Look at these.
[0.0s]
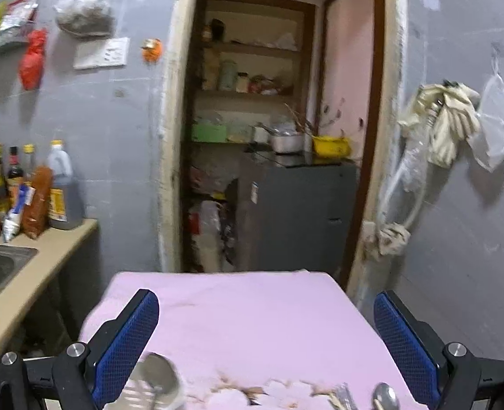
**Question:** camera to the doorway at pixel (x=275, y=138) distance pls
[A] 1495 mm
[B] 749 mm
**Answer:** A

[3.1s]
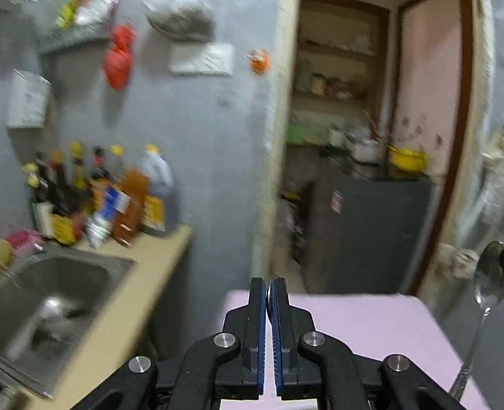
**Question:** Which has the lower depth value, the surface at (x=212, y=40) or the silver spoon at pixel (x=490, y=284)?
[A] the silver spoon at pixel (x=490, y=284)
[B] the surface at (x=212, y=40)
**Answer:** A

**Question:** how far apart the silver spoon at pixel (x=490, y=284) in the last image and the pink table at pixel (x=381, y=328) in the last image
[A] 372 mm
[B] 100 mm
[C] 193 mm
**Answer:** A

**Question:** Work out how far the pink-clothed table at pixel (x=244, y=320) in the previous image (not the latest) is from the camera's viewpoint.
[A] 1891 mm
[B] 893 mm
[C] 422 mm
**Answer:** C

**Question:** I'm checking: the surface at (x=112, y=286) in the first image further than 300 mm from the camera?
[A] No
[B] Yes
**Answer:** B

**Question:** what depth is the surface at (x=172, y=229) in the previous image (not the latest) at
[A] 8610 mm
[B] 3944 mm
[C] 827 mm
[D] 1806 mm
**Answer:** C

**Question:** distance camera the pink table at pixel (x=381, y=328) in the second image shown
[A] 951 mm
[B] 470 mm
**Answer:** B

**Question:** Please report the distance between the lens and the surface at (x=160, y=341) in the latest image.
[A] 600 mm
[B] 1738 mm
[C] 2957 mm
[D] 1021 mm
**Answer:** D

